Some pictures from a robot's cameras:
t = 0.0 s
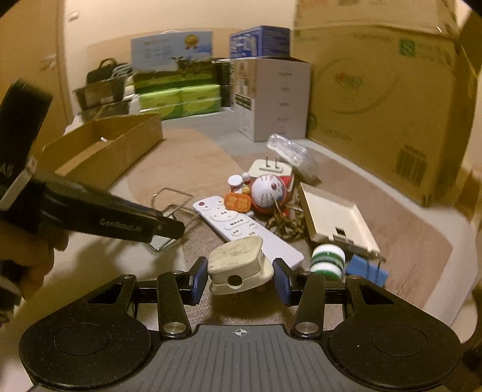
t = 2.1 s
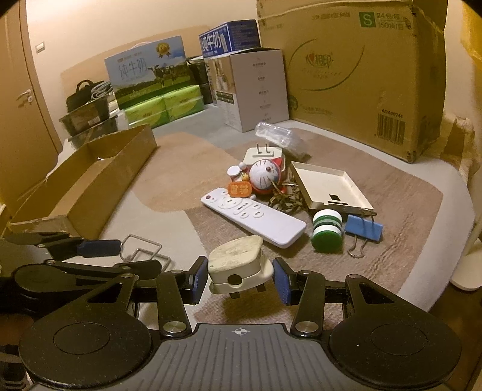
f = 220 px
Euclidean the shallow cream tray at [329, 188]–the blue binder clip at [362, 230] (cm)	7.3
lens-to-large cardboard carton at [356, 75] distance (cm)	30.1
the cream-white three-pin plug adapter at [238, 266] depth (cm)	12.4
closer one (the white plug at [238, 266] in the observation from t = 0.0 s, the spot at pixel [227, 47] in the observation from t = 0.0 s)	white plug at [238, 266] in the observation from t = 0.0 s
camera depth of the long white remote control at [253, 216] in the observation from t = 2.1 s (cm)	24.2
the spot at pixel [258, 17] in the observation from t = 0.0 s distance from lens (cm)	137.0
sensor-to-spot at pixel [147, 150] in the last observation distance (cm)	46.0
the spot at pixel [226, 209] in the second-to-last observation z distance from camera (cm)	25.1
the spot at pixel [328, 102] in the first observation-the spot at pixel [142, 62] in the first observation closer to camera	spot at pixel [328, 102] in the first observation
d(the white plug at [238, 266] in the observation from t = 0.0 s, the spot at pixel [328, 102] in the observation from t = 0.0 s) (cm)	41.0
